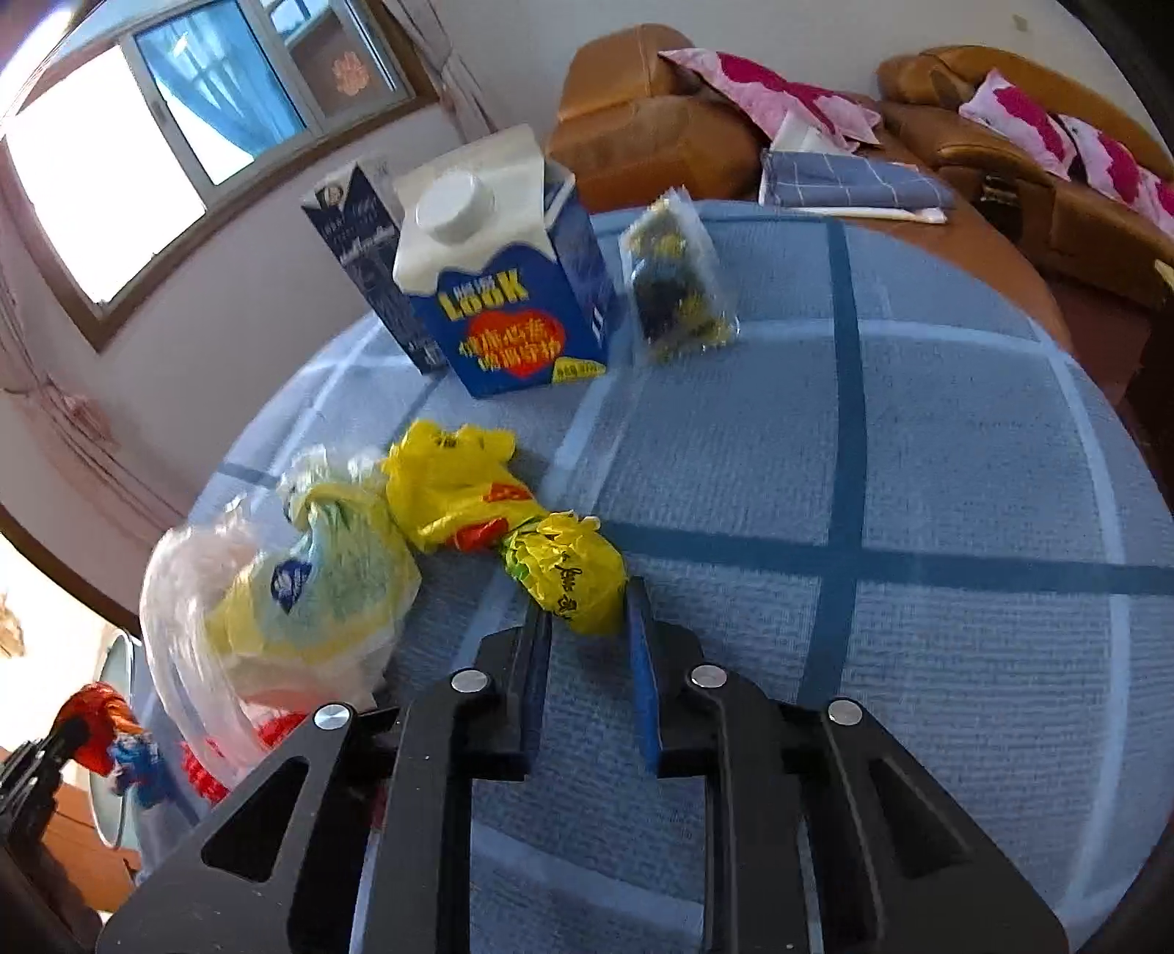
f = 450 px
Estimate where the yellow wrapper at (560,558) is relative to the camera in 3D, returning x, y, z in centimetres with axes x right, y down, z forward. (-0.5, 2.0, 11.7)
